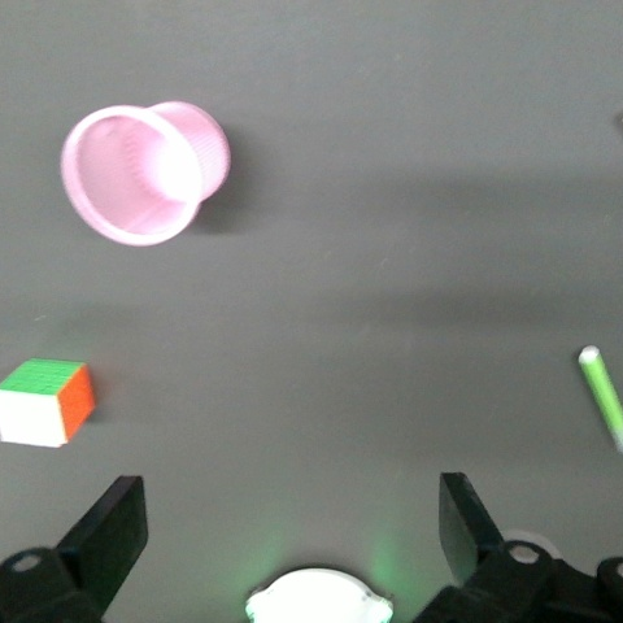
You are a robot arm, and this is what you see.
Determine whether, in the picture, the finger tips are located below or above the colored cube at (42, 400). Below
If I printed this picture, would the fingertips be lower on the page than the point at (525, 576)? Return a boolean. False
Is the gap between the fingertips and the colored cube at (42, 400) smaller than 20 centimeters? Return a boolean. False
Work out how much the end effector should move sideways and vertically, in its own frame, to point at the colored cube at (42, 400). 26.0 centimeters left; 4.4 centimeters down
